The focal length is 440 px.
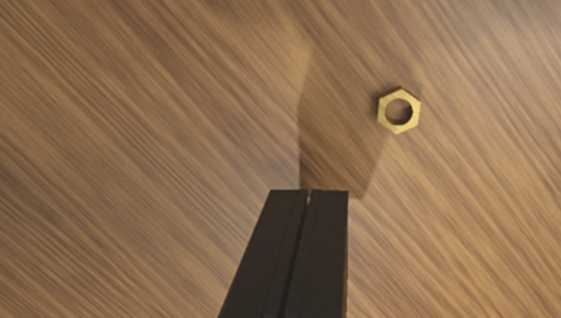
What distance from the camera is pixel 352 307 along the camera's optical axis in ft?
0.427

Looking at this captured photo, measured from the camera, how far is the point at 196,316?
14.1cm

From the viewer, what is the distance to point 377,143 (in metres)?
0.110

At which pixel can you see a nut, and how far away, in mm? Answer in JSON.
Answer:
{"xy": [407, 120], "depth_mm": 103}

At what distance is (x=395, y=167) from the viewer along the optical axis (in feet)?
0.366

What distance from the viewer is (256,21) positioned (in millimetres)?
105

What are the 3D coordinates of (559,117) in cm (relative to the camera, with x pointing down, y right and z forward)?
(-1.0, 6.8, 9.9)

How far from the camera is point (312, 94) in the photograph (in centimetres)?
10.8

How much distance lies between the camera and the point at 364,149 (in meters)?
0.111

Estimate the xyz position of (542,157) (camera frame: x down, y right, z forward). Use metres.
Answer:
(0.000, 0.066, 0.103)

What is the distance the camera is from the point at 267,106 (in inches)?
4.40
